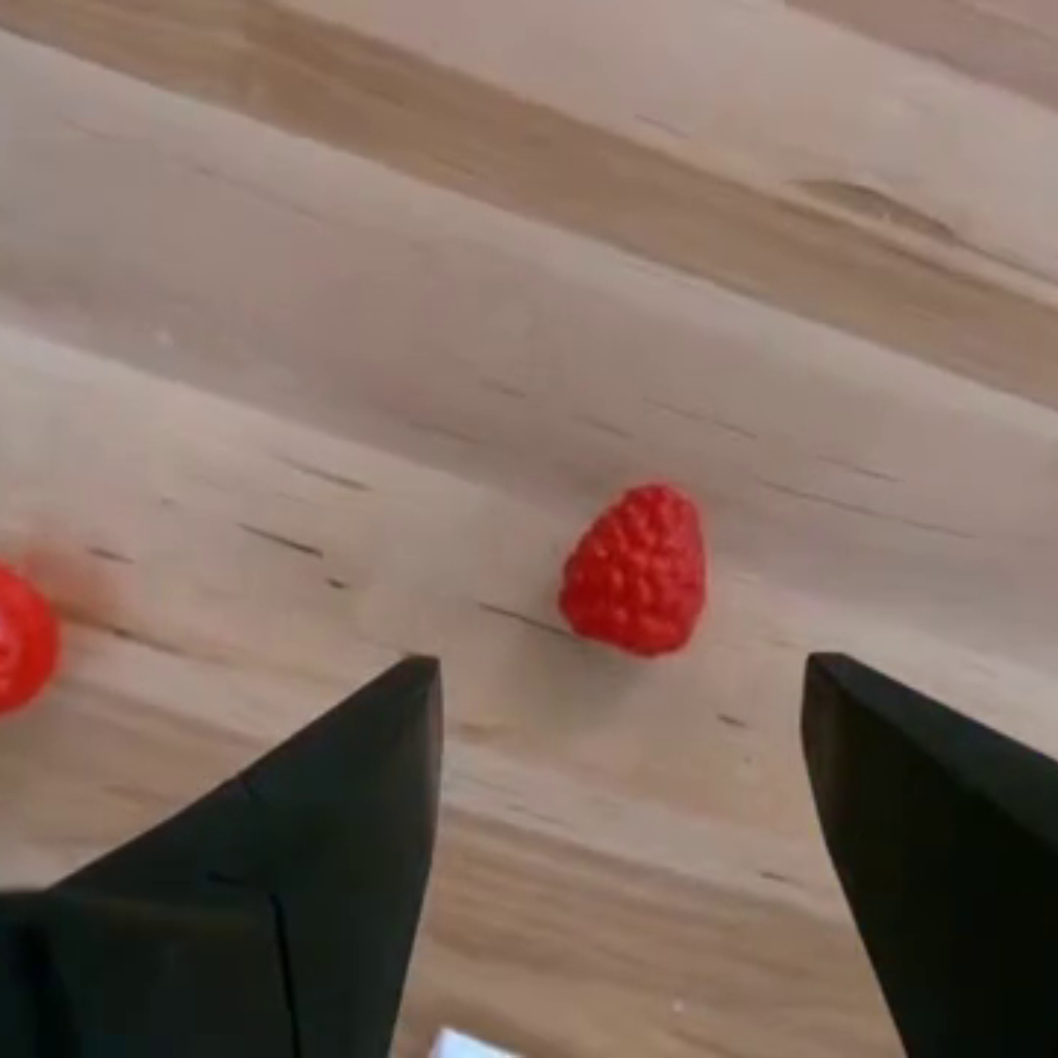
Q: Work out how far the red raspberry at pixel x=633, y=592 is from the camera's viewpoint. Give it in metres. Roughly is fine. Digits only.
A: 0.15
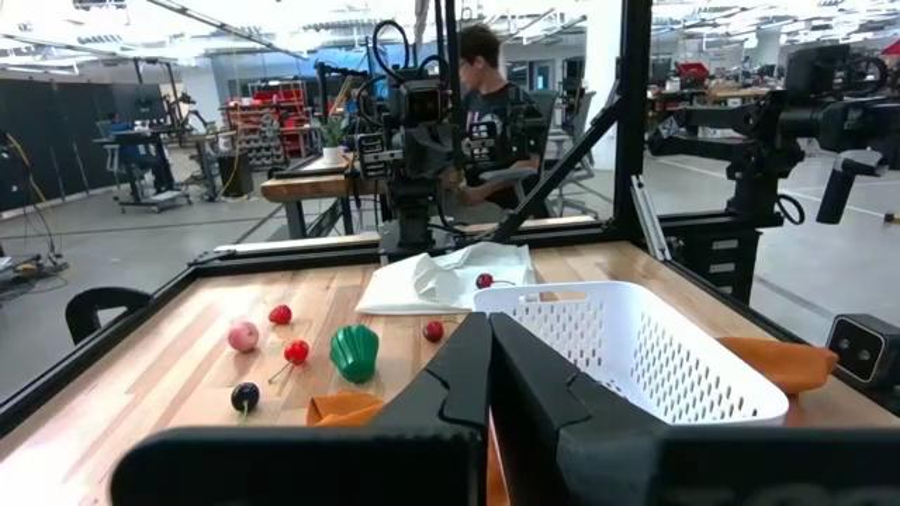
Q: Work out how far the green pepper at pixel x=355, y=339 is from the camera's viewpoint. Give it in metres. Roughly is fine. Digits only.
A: 0.44
